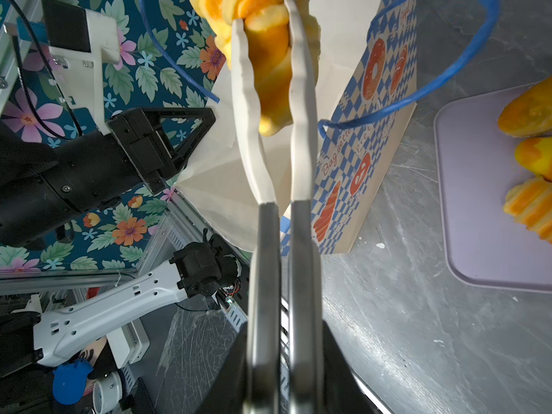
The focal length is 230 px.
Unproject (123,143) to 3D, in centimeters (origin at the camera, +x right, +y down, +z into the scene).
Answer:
(-13.0, -5.2, 20.1)

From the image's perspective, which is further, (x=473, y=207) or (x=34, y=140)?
(x=34, y=140)

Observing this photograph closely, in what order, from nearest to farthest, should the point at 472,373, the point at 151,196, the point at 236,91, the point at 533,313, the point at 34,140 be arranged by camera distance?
the point at 236,91
the point at 533,313
the point at 472,373
the point at 34,140
the point at 151,196

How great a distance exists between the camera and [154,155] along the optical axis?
22.1cm

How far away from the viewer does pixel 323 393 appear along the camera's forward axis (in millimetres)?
64

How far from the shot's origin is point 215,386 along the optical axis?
6.3 centimetres

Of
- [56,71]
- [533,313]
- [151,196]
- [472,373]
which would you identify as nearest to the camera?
[56,71]

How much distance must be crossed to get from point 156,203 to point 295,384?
72.9cm

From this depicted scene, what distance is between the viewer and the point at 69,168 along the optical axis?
0.19m

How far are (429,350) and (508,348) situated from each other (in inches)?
3.66

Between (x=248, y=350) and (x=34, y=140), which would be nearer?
(x=248, y=350)

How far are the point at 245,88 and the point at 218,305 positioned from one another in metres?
0.53

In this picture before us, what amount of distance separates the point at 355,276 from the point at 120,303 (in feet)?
1.26

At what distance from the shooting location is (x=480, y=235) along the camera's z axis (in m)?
0.33

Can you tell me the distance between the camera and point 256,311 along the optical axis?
0.07 meters

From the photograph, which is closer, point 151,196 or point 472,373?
point 472,373

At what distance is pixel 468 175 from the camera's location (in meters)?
0.35

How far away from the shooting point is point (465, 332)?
1.076 ft

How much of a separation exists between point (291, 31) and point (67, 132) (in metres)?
0.57

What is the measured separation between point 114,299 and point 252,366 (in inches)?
15.79

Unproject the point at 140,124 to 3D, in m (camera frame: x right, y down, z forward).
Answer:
(-0.119, -0.068, 0.206)

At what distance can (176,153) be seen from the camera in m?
0.25

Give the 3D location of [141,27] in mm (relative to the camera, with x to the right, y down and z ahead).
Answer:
(-276, -348, 478)
